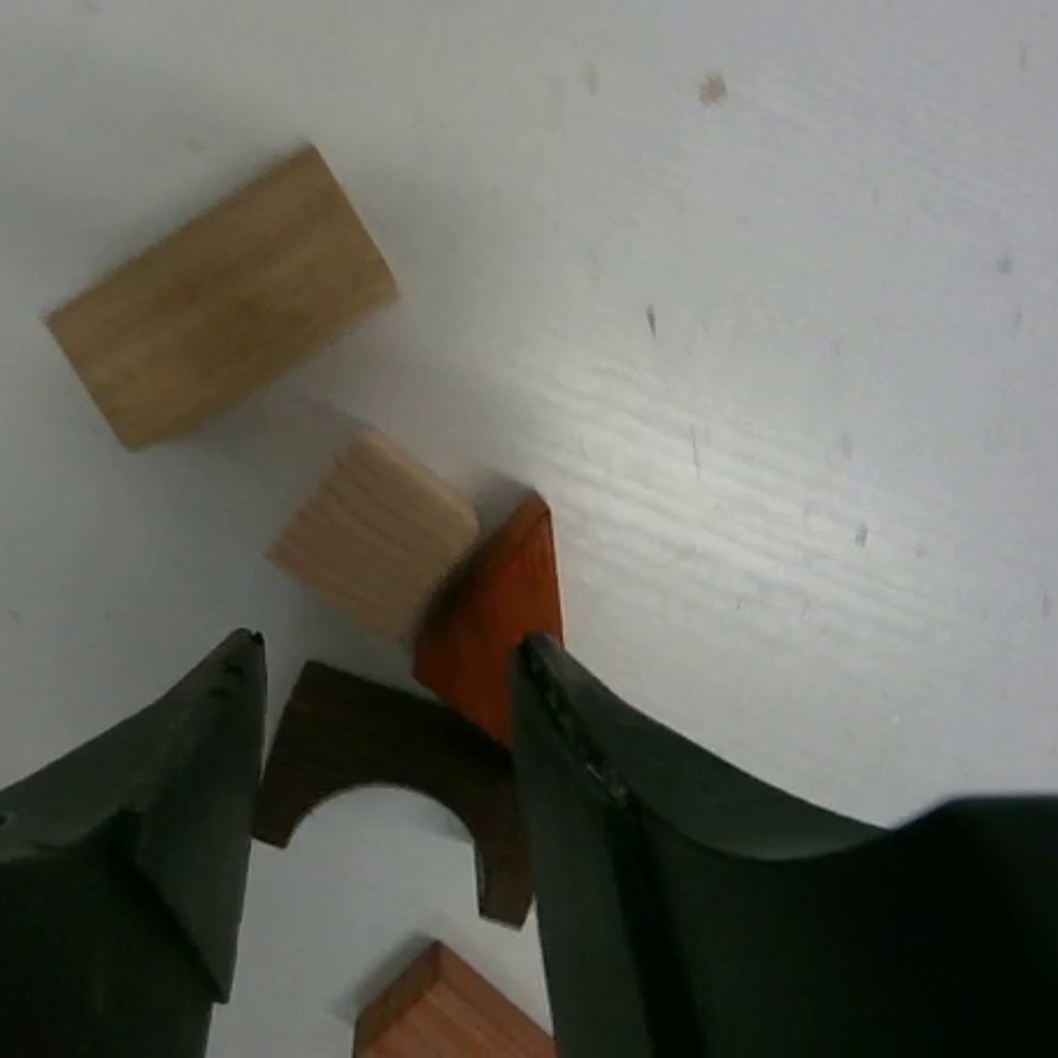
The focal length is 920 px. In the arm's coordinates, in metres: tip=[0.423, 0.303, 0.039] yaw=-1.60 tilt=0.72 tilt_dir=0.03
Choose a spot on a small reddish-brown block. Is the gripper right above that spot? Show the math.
Small reddish-brown block: at (508, 598)
Going straight down, the gripper lands at: (392, 615)
Error right in the image ≈ 0.022 m
Error up in the image ≈ 0.004 m
Image right, in the arm's axes = (cos(yaw), sin(yaw)) = (cos(-1.60), sin(-1.60)) = (-0.029, -1.000)
Image up, in the arm's axes = (-sin(yaw), cos(yaw)) = (1.000, -0.029)
Move = error right * image right + error up * image up = 0.022 * (-0.029, -1.000) + 0.004 * (1.000, -0.029) = (0.003, -0.022) m
Target = tip + move = (0.423, 0.303) + (0.003, -0.022) = (0.426, 0.281) m
Distance to move = sqrt(0.003^2 + (-0.022)^2) = 0.022 m
Lined up (within 0.02 m)? 0.022 >= 0.02, so no
